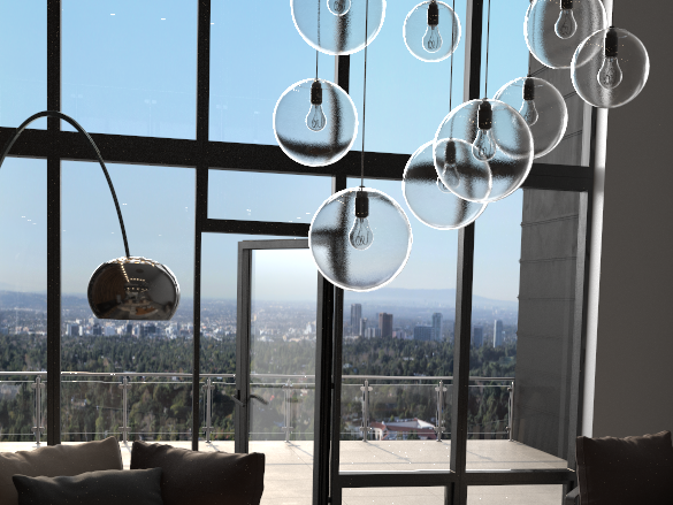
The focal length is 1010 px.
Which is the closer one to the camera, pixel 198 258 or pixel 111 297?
pixel 111 297

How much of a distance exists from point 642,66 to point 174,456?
9.92ft

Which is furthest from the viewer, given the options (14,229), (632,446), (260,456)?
(14,229)

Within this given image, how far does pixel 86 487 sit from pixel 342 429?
2.40 m

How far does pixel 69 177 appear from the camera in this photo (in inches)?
245

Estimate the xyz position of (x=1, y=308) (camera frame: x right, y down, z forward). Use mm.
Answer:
(-1987, 344, 6114)

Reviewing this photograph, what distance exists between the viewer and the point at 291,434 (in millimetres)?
6657

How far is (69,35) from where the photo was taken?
6.26 meters

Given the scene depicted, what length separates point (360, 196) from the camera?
7.52 ft

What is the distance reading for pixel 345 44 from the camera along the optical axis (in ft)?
8.54

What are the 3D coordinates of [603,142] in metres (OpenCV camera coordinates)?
(1.74, -0.72, 6.65)

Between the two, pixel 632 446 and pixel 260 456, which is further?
pixel 632 446

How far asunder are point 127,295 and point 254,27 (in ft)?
11.1

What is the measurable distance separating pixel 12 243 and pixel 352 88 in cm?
229

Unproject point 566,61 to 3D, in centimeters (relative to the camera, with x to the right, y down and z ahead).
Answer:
(61, -50, 274)

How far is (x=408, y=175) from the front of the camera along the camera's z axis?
266 cm

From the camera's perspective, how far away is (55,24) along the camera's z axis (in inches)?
242

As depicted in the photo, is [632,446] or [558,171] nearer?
[632,446]

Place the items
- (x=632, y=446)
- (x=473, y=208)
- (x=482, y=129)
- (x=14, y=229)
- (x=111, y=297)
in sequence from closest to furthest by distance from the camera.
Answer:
1. (x=482, y=129)
2. (x=473, y=208)
3. (x=111, y=297)
4. (x=632, y=446)
5. (x=14, y=229)

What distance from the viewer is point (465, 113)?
2350 millimetres

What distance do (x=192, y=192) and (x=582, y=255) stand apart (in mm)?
2598

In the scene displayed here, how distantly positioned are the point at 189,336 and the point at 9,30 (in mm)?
2045

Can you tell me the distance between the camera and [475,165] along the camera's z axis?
2316 millimetres
